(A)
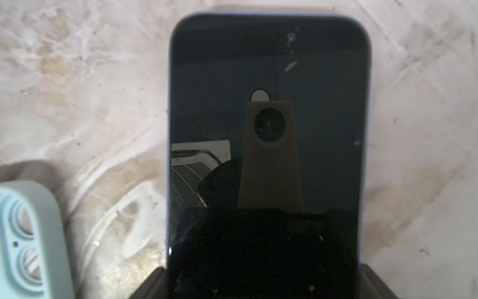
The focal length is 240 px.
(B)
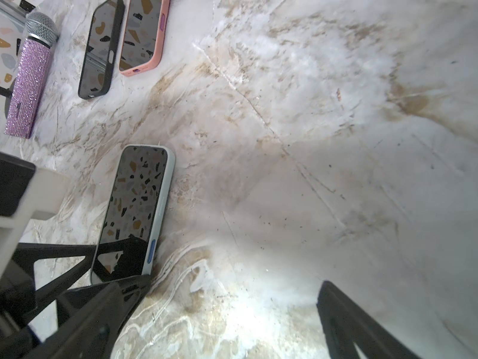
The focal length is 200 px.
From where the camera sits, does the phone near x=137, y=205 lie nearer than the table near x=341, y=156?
nope
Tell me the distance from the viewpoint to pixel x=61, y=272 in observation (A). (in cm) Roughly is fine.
10
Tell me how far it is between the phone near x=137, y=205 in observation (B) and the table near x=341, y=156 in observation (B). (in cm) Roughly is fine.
19
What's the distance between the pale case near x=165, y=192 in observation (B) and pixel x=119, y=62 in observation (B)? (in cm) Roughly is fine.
20
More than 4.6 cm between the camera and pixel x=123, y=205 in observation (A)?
yep
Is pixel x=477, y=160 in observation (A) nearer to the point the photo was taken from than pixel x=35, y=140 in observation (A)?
yep
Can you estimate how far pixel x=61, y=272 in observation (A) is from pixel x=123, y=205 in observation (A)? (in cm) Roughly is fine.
3
